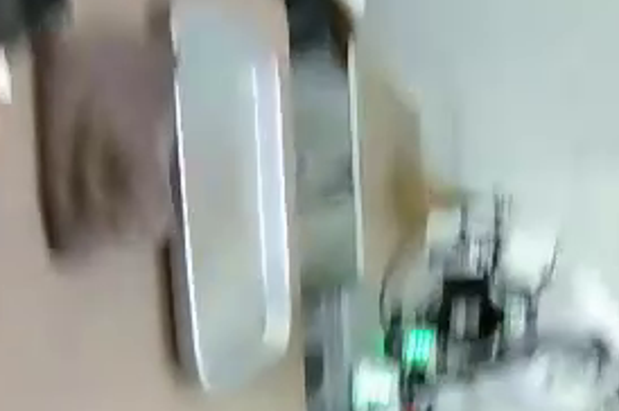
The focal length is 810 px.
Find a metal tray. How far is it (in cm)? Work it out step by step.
Location: (231, 231)
Edges: (218, 8), (237, 384)
Span in pixels = sqrt((237 - 218)^2 + (384 - 8)^2) = 376 px
Actual span ≈ 39.1 cm
Distance = focal length * actual span / span in pixels = 810 * 39.1 / 376 = 84.2 cm
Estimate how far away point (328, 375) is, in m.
2.19
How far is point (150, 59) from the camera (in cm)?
67.7
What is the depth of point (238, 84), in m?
0.92
